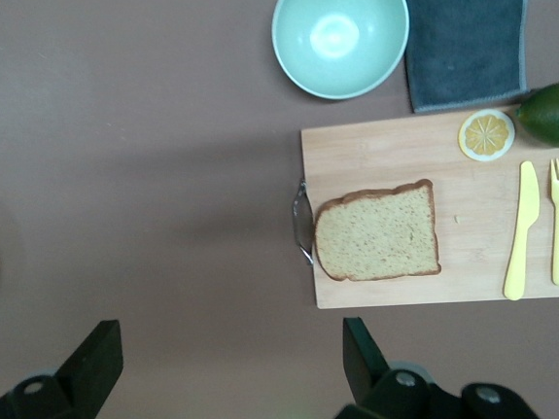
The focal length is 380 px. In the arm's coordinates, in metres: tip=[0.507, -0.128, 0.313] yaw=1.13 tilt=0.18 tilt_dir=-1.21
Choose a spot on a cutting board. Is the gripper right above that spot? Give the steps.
Cutting board: pixel (395, 152)
Spot straight below the gripper: (278, 173)
Offset right in the picture ~ 0.135 m
Offset up in the picture ~ 0.030 m
Picture right, in the arm's axes = (cos(yaw), sin(yaw)) = (cos(1.13), sin(1.13)) = (0.427, 0.904)
Picture up, in the arm's axes = (-sin(yaw), cos(yaw)) = (-0.904, 0.427)
Move = offset right * picture right + offset up * picture up = 0.135 * (0.427, 0.904) + 0.030 * (-0.904, 0.427) = (0.031, 0.135) m
Target = tip + move = (0.507, -0.128) + (0.031, 0.135) = (0.538, 0.007) m
Length of the move = sqrt(0.031**2 + 0.135**2) = 0.139 m
Lined up (within 0.02 m)? 0.139 >= 0.02, so no
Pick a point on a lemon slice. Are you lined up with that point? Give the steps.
Lemon slice: pixel (487, 132)
Spot straight below the gripper: (278, 173)
Offset right in the picture ~ 0.232 m
Offset up in the picture ~ 0.053 m
Picture right, in the arm's axes = (cos(yaw), sin(yaw)) = (cos(1.13), sin(1.13)) = (0.427, 0.904)
Picture up, in the arm's axes = (-sin(yaw), cos(yaw)) = (-0.904, 0.427)
Move = offset right * picture right + offset up * picture up = 0.232 * (0.427, 0.904) + 0.053 * (-0.904, 0.427) = (0.051, 0.232) m
Target = tip + move = (0.507, -0.128) + (0.051, 0.232) = (0.558, 0.104) m
Length of the move = sqrt(0.051**2 + 0.232**2) = 0.238 m
Lined up (within 0.02 m)? 0.238 >= 0.02, so no
